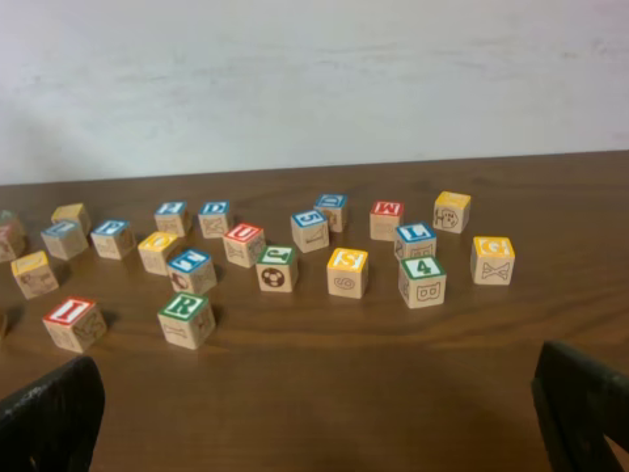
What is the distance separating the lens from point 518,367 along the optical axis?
0.961 ft

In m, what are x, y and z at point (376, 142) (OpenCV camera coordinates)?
(0.087, -0.132, 0.598)

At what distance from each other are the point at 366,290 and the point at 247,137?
327mm

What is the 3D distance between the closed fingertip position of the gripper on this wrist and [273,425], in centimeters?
19.7

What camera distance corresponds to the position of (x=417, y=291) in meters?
0.343

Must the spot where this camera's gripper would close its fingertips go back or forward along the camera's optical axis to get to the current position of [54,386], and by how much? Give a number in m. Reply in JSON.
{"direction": "back", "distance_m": 0.017}

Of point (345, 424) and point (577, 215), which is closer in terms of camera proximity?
point (345, 424)

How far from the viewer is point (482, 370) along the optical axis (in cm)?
29.3

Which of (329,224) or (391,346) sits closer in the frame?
(391,346)

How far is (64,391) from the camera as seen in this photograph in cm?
7.9

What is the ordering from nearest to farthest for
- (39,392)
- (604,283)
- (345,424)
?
(39,392) → (345,424) → (604,283)

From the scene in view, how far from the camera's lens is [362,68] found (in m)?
0.546

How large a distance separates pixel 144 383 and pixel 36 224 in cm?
34.8

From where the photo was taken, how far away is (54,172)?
2.116ft

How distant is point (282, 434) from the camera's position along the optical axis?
264 millimetres

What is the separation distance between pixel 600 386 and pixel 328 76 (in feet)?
1.750

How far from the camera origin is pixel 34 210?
570mm

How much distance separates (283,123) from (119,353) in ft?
1.225

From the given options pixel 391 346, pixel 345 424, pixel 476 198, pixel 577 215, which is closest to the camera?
pixel 345 424

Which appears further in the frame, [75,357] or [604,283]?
[604,283]

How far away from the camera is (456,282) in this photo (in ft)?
1.232

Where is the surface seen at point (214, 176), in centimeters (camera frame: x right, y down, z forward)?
(-14.6, -8.7, 61.7)

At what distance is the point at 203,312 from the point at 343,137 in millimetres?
356

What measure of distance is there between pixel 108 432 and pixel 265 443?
4.16 inches

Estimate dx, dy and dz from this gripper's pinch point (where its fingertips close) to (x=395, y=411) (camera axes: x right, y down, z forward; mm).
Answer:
(53, 78, 178)

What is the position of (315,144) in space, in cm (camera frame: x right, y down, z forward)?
(0.1, -13.0, 60.4)

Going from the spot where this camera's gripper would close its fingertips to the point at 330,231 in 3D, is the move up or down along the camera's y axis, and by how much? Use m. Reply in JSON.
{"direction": "up", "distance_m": 0.039}
